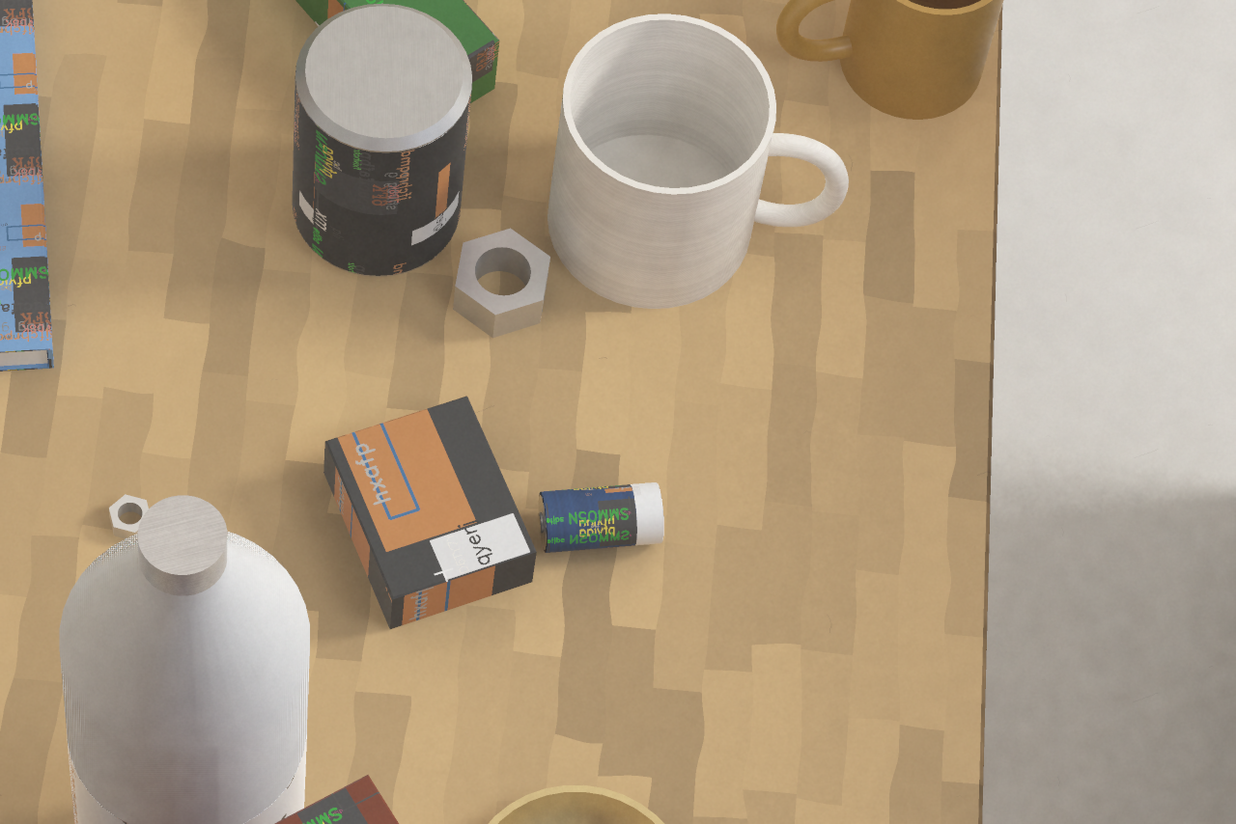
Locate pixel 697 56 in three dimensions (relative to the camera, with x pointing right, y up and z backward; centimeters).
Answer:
(3.4, 15.4, -175.6)

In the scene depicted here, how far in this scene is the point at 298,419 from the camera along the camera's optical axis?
5.698 ft

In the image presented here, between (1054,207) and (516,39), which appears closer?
(516,39)

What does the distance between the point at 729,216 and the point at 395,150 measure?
0.492ft

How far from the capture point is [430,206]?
1732 millimetres

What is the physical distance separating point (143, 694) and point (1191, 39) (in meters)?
1.44

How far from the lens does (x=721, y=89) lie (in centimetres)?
176.7

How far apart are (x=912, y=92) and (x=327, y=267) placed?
275 millimetres

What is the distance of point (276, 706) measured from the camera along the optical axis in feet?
4.64

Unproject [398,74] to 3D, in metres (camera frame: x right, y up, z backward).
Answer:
(-0.092, 0.141, -1.694)

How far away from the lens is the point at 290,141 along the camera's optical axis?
1.80m

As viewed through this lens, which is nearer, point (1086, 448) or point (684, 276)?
point (684, 276)

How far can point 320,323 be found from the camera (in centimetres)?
176.0

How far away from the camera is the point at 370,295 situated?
1769 mm

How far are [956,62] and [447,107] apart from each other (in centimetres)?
25.0

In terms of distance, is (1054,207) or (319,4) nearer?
(319,4)

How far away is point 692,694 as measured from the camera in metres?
1.69

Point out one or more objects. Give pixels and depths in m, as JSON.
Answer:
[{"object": "nut", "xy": [511, 260], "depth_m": 1.771}, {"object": "battery", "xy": [601, 517], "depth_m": 1.698}]
